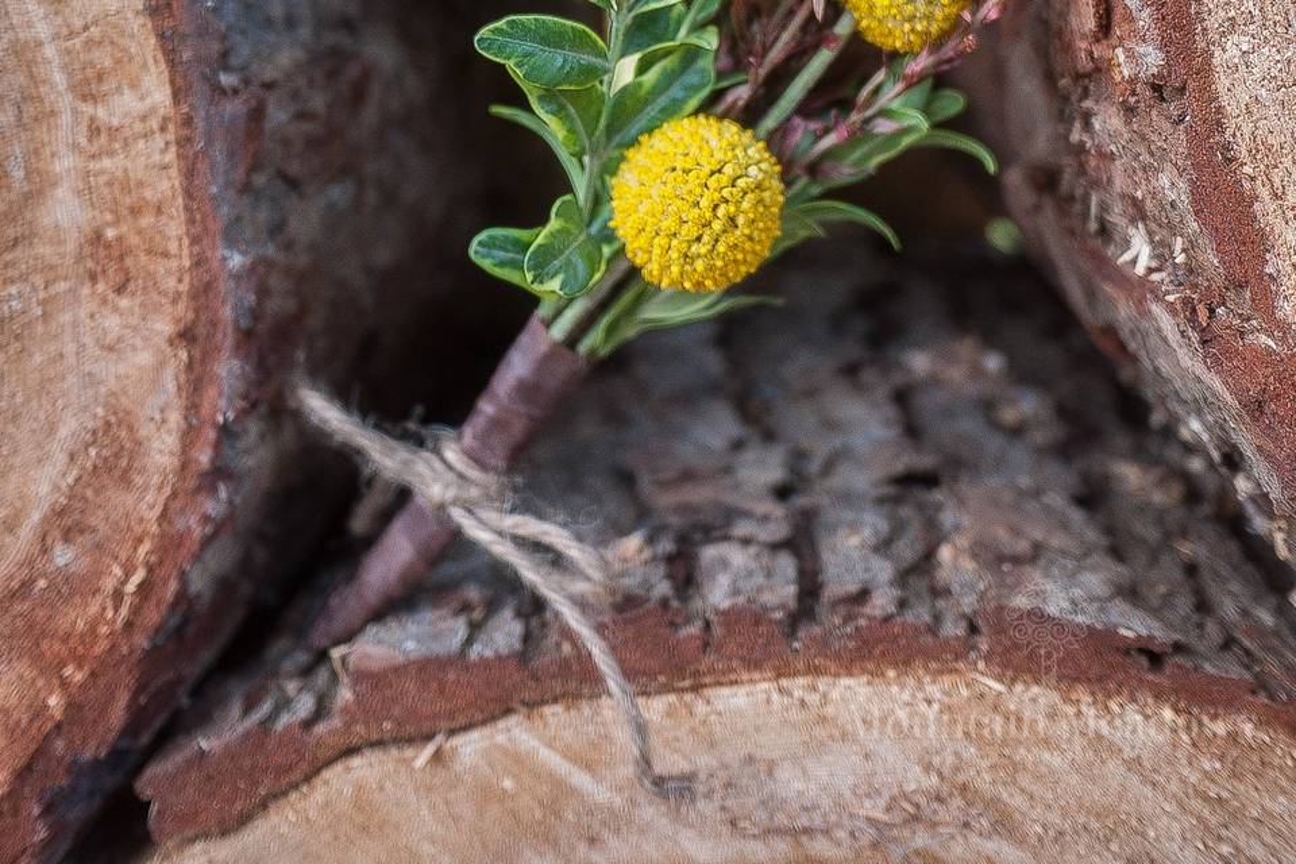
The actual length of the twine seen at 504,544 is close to 0.09 metres.
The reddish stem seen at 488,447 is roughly 0.01 metres across.
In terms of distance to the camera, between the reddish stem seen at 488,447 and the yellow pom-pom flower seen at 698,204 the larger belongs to the reddish stem.
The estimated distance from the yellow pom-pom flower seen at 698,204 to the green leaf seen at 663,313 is 0.03 metres.
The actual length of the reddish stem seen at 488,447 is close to 0.06 metres.
